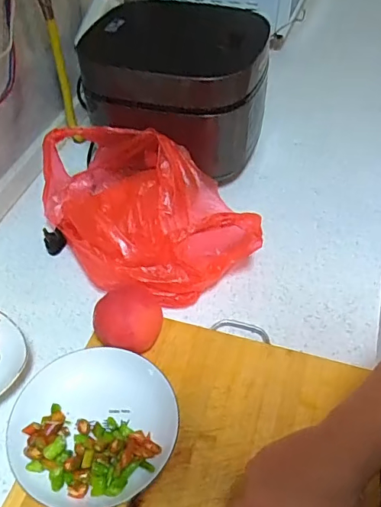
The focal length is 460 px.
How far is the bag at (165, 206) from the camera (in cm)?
64.7
